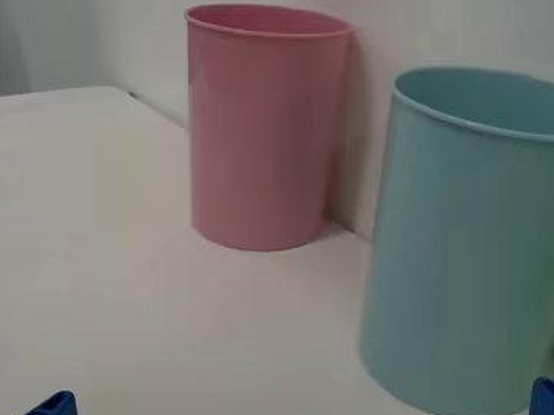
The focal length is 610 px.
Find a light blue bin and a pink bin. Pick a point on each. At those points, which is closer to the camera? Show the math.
Light blue bin: at (485, 258), depth: about 38.0 cm
Pink bin: at (261, 134), depth: about 57.6 cm
Compare the depths: 38.0 < 57.6
Answer: light blue bin
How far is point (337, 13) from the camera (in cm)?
61.9
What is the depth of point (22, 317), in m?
0.507
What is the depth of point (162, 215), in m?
0.690
